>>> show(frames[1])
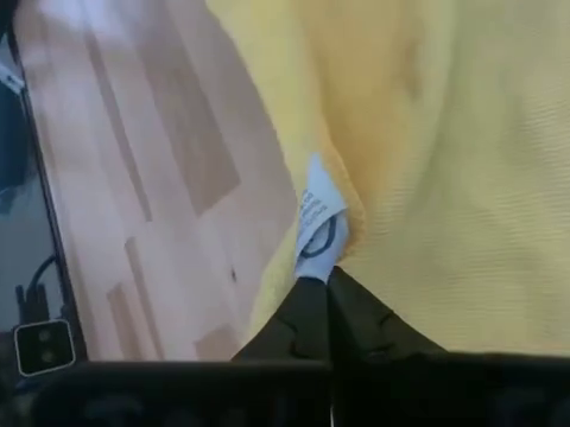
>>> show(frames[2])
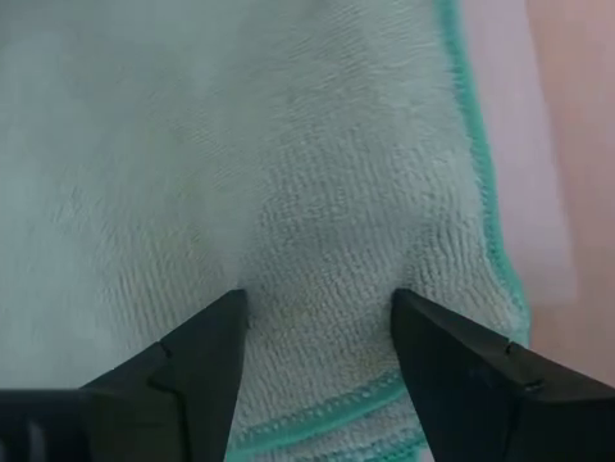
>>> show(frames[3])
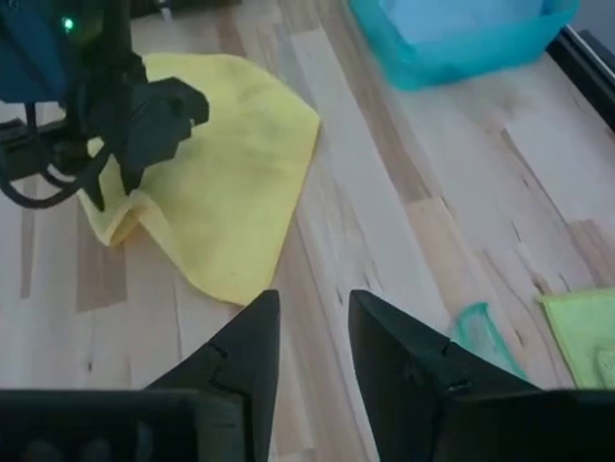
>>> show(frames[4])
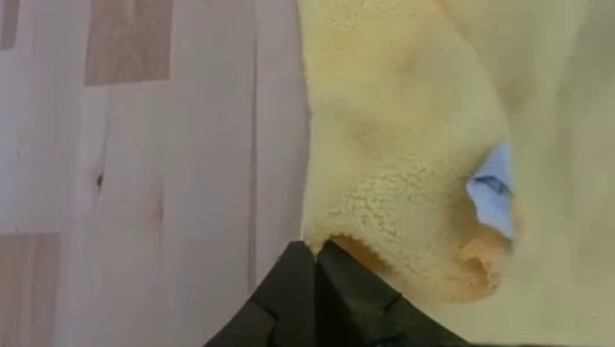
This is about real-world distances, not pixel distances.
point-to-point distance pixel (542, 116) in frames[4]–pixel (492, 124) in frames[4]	3.6 centimeters
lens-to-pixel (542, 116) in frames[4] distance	18.8 centimeters
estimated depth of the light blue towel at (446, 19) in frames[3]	51.4 centimeters
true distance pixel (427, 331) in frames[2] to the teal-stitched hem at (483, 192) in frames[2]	4.5 centimeters
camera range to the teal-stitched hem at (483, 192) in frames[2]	11.2 centimeters
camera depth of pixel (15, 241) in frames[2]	12.8 centimeters
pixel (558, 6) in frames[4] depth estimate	19.8 centimeters
